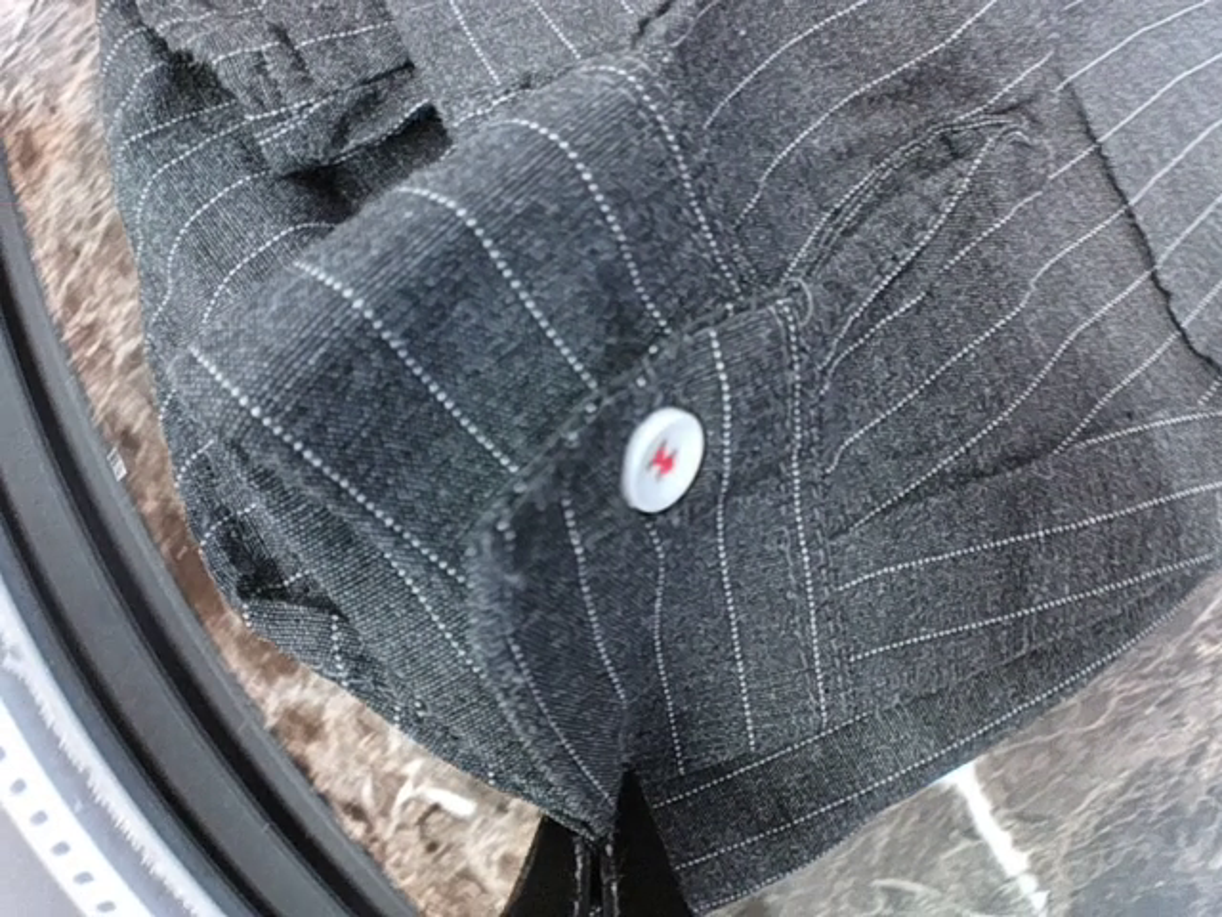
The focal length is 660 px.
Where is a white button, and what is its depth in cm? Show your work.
Location: (663, 453)
Edges: (645, 510), (679, 409)
Apparent span = √((679 - 645)² + (510 - 409)²) = 107 px
Actual span ≈ 1.2 cm
Depth = focal length × actual span / apparent span = 660 × 1.2 / 107 = 7.4 cm
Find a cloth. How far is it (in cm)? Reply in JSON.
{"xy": [902, 239], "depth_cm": 8.2}
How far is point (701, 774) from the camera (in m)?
0.087
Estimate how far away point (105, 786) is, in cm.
11.6
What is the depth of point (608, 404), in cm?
6.4
